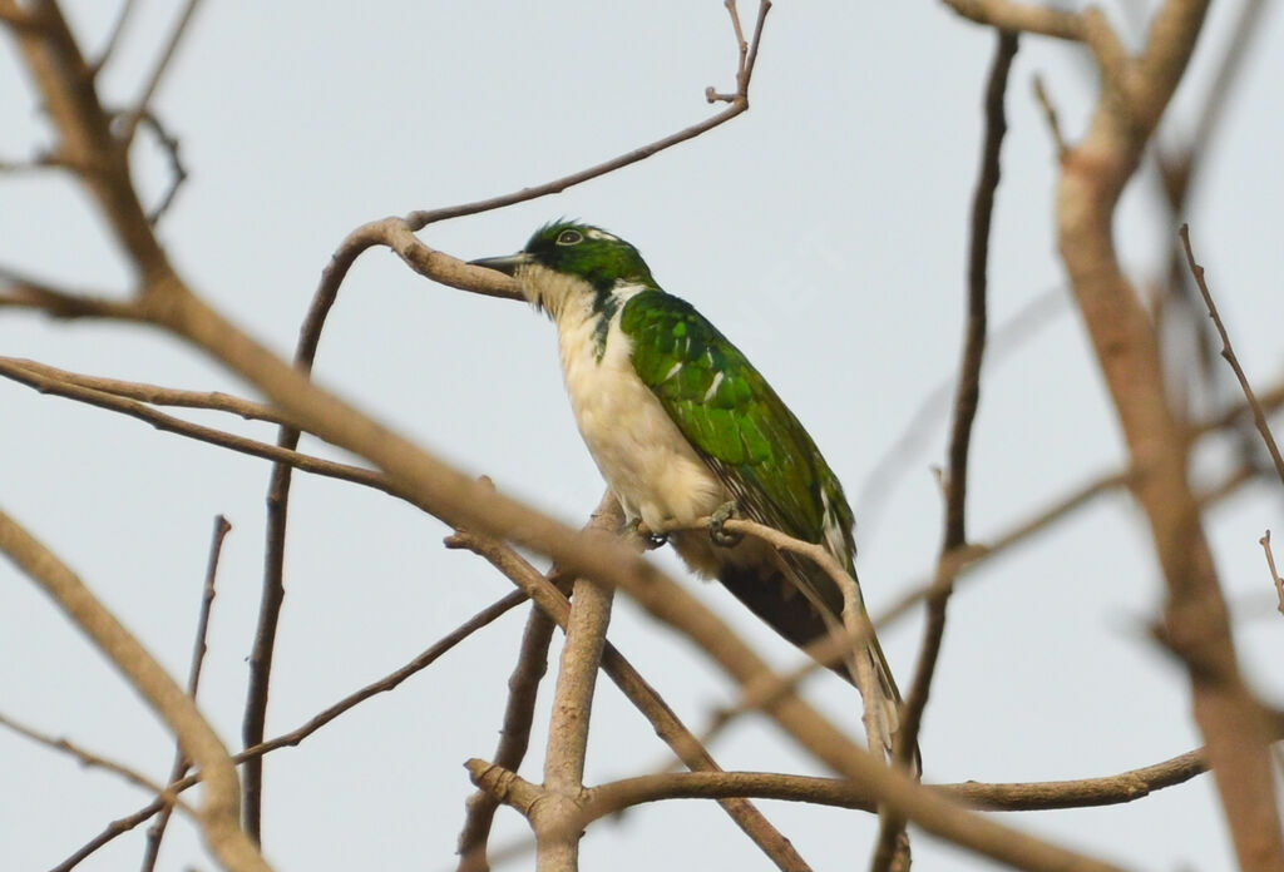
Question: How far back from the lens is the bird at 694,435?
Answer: Roughly 620 mm.

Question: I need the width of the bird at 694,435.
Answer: Roughly 48 mm.

